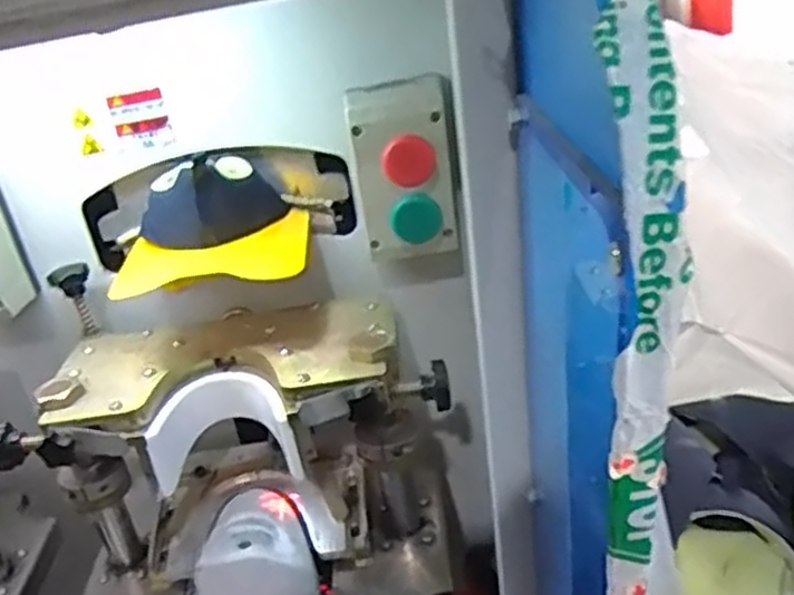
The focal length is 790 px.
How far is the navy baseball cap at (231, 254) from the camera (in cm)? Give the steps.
Endpoints: (111, 282), (308, 257)
True size ≈ 16.0 cm
Size in the image = √((308 − 111)² + (282 − 257)²) = 199 px
Distance = focal length × true size / size in the image = 790 × 16.0 / 199 = 63.5 cm
